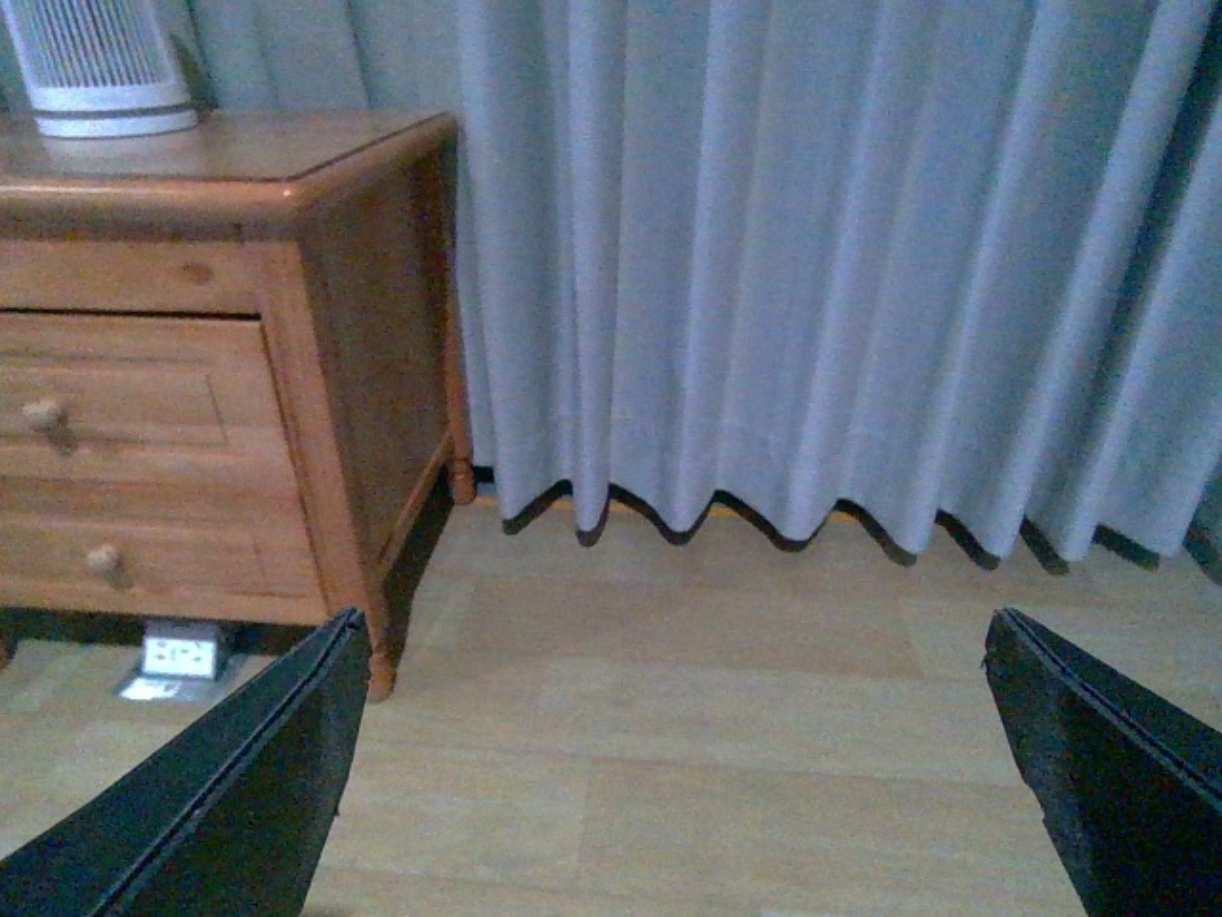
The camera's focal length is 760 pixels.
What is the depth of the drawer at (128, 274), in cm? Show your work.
Real size ~ 4.8 cm
Edges: (128, 310), (129, 241)
Apparent size = sqrt((129 - 128)**2 + (310 - 241)**2) = 69 px
Depth = focal length * real size / apparent size = 760 * 4.8 / 69 = 52.9 cm
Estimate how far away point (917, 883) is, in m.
0.62
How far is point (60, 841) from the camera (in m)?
0.06
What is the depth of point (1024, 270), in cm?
78.3
